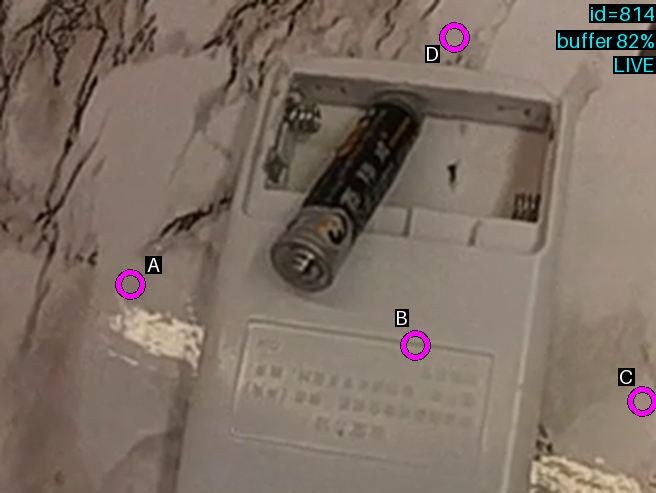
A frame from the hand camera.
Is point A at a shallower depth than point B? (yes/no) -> no
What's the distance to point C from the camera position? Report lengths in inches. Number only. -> 5.1
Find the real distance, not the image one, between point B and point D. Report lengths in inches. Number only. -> 2.6
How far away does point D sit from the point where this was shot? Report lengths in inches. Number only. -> 6.1
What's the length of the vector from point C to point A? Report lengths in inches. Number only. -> 3.7
